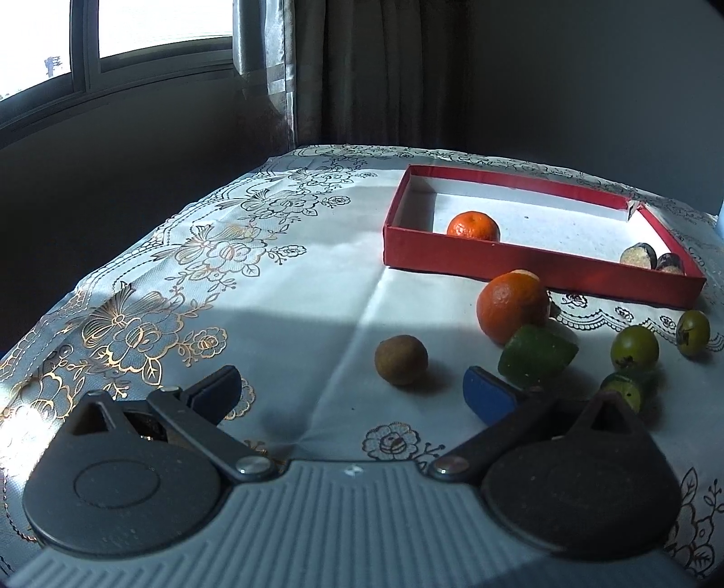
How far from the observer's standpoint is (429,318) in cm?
21.3

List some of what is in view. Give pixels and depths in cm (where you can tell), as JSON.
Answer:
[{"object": "window", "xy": [135, 35]}, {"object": "red box", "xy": [520, 265]}, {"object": "brown round fruit", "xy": [401, 360], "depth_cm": 16.1}]

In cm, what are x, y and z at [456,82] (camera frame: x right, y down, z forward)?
(40.3, -79.7, 109.8)

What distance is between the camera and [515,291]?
172 millimetres

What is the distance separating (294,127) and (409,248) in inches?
22.22

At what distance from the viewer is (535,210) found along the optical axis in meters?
0.35

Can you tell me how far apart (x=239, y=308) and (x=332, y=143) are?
0.63 meters

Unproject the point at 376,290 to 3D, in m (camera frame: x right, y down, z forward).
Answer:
(0.016, 0.003, 0.241)

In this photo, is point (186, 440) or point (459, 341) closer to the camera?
point (186, 440)

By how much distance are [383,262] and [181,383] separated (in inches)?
6.93

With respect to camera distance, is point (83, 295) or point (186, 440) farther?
point (83, 295)

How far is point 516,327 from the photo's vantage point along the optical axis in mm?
170

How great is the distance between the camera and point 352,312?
221mm

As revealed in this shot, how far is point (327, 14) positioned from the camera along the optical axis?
1.901ft

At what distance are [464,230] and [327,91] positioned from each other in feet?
2.02

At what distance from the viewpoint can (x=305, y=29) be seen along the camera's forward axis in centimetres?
56.7

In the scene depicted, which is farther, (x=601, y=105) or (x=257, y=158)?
(x=601, y=105)

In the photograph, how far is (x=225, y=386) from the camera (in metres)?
0.12
